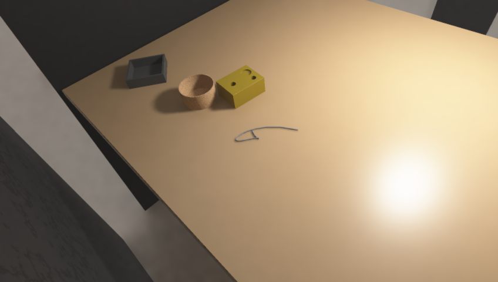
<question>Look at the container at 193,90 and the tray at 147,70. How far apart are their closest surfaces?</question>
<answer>About 9.4 cm</answer>
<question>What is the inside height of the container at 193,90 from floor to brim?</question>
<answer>About 4.4 cm</answer>
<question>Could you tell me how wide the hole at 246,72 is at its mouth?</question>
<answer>About 2.9 cm</answer>
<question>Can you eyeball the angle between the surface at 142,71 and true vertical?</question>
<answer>About 90 degrees</answer>
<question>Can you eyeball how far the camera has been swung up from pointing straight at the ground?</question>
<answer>About 41 degrees</answer>
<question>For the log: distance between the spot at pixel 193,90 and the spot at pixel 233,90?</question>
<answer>About 14.3 cm</answer>
